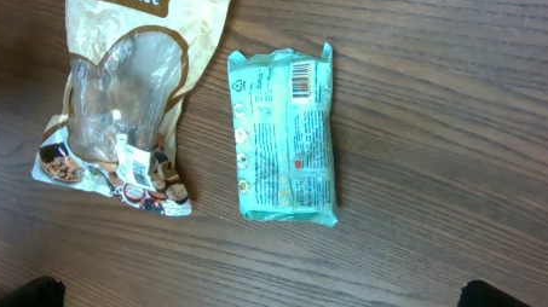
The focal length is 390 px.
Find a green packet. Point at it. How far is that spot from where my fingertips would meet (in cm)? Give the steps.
Where the fingertips would meet: pixel (269, 299), depth ≈ 9.5 cm
Green packet: pixel (281, 86), depth ≈ 27.2 cm
Forward = object depth − fingertip depth = 27.2 − 9.5 = 17.7 cm
Right of the fingertips ≈ 0.7 cm
Down from the fingertips ≈ -8.3 cm
Distance = √(forward² + right² + down²) = √(17.7² + 0.7² + (-8.3)²) = 19.6 cm
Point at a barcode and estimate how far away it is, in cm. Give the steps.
Pixel: (303, 68)
Edge pixels: (302, 63), (302, 102)
Size in the image = 102 − 63 = 39 px
True size ≈ 2.7 cm
Depth = focal length × true size / size in the image = 390 × 2.7 / 39 = 27.0 cm
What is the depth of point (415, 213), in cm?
28.4
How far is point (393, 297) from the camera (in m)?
0.301
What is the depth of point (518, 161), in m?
0.256
